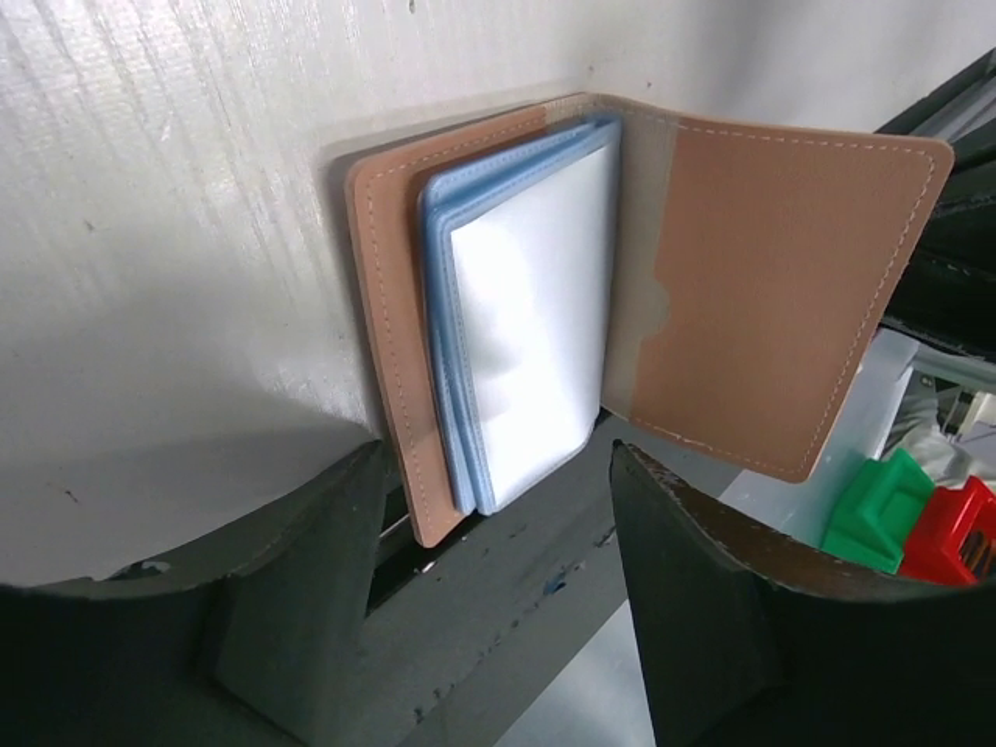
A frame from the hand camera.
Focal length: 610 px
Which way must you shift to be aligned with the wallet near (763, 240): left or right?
Right
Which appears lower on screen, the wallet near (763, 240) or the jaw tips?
The jaw tips
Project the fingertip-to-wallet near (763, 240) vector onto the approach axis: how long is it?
36 mm
